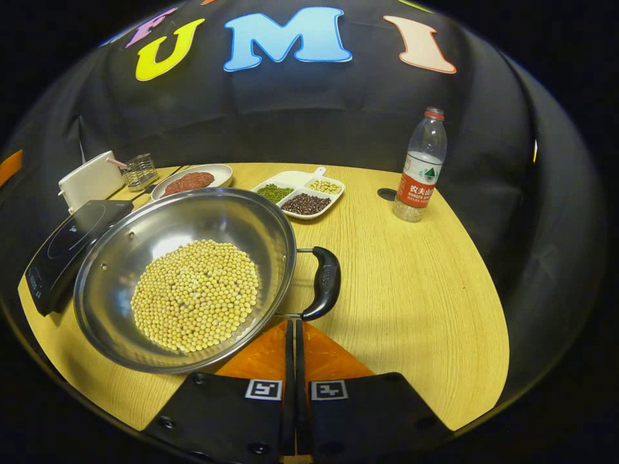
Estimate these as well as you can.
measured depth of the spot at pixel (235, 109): 486mm.
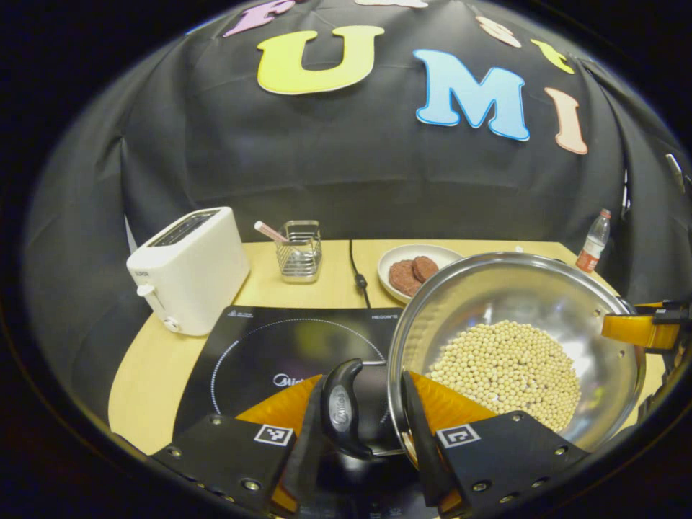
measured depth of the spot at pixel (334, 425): 86mm.
